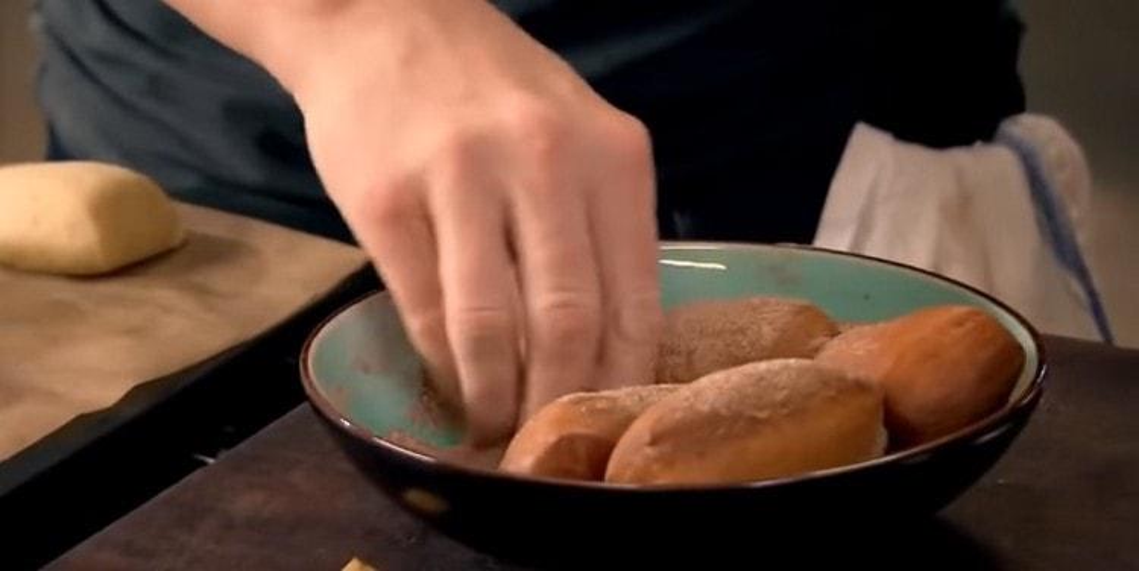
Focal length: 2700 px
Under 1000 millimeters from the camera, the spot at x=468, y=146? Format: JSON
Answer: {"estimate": true}
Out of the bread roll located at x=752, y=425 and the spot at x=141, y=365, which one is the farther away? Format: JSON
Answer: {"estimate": "spot at x=141, y=365"}
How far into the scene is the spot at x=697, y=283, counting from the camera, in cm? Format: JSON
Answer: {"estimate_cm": 95.3}
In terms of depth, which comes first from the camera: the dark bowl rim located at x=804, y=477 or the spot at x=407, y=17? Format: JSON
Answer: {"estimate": "dark bowl rim located at x=804, y=477"}
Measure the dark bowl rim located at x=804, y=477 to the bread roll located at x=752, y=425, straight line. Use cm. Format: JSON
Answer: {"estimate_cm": 2.3}
